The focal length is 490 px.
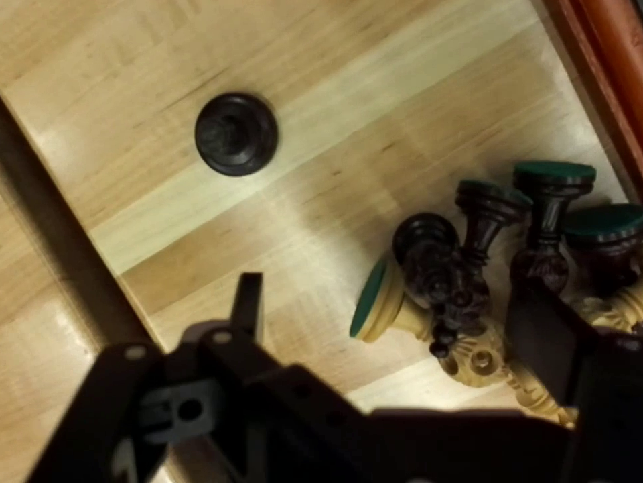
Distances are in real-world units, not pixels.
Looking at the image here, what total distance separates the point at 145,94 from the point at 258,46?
0.190 ft

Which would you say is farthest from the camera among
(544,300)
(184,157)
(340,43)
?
(184,157)

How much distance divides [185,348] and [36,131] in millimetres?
179

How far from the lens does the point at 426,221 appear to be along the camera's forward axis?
210mm

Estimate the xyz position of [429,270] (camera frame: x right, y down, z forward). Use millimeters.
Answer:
(41, 11, 189)

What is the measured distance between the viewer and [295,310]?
234 mm

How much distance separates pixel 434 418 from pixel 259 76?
0.167 m

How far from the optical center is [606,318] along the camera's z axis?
0.173 m

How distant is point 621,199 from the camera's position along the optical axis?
199mm

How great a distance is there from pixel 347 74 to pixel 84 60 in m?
0.124

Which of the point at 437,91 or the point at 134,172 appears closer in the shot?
the point at 437,91

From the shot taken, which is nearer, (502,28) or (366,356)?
(502,28)

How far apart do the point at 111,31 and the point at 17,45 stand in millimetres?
50

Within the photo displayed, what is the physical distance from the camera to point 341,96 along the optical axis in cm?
21.1

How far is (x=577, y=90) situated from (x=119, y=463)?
200 millimetres

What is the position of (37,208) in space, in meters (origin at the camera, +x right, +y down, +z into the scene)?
(-0.150, -0.018, 0.254)

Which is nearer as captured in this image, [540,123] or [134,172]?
[540,123]

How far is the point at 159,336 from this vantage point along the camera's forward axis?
25.0cm

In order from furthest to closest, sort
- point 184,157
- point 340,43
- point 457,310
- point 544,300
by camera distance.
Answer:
point 184,157, point 340,43, point 457,310, point 544,300

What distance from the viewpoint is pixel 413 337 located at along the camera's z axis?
22.5cm

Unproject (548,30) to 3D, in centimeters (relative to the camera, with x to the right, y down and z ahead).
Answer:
(8.7, -8.1, 19.3)

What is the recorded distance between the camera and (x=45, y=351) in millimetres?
264

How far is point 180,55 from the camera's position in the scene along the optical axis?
0.218 metres
